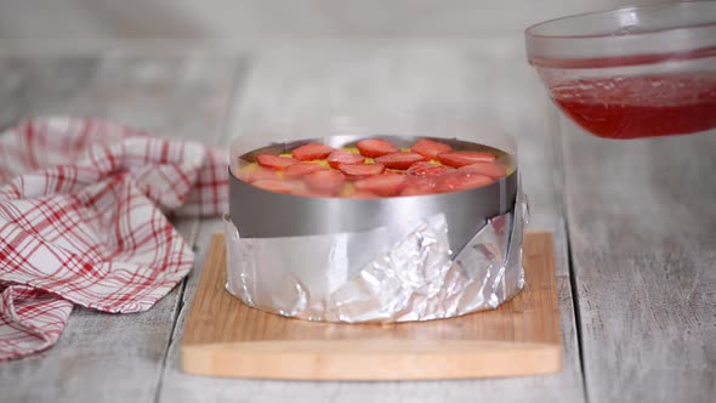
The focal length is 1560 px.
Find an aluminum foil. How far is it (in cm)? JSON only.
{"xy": [380, 270], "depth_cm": 91.3}
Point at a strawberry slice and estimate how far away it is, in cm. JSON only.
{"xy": [462, 181], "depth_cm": 94.3}
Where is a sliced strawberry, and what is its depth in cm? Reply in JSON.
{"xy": [465, 158], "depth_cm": 99.1}
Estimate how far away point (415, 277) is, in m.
0.92
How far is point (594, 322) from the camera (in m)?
0.97
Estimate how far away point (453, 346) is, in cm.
89.8
